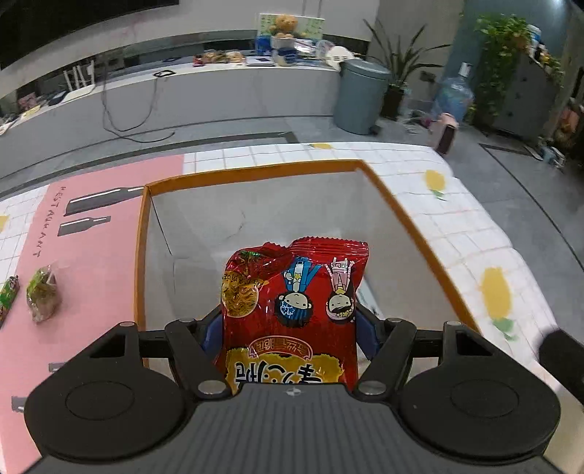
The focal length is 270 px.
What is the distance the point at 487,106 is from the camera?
1719 millimetres

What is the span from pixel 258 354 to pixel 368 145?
0.493 metres

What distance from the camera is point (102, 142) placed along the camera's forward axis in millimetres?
1140

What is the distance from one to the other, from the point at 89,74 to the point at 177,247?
153.3cm

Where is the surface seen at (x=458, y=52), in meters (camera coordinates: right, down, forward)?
(1.305, -1.523, 1.456)

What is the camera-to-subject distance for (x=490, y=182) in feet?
4.358

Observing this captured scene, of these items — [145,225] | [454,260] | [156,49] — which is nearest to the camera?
[145,225]

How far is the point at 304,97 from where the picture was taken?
1350 mm

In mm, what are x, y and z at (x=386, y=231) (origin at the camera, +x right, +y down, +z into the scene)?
(86, -12, 245)

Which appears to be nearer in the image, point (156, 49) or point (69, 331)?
point (69, 331)

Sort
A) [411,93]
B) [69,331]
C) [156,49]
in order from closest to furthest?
[69,331], [156,49], [411,93]

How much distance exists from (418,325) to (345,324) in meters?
0.140

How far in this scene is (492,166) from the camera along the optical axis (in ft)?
4.884

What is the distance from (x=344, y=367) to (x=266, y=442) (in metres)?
0.072

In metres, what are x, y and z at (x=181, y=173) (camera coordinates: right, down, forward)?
(-0.175, -0.111, 0.390)

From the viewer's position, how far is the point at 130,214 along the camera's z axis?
0.325 m

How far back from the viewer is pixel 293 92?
51.53 inches

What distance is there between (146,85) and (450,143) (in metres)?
1.647

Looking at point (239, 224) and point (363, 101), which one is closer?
point (239, 224)

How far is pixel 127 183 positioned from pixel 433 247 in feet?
1.529

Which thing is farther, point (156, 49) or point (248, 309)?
point (156, 49)

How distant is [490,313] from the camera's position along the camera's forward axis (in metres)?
0.284

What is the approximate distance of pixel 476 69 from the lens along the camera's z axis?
1582 millimetres
